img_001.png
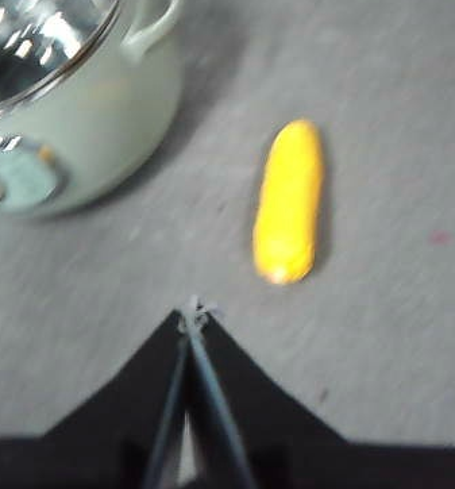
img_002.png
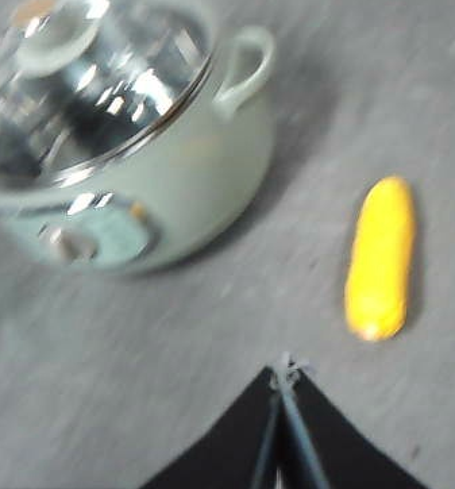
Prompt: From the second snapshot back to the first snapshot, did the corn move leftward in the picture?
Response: yes

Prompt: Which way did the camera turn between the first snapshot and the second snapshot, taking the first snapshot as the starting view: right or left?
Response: left

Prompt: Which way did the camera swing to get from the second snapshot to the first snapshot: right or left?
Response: right

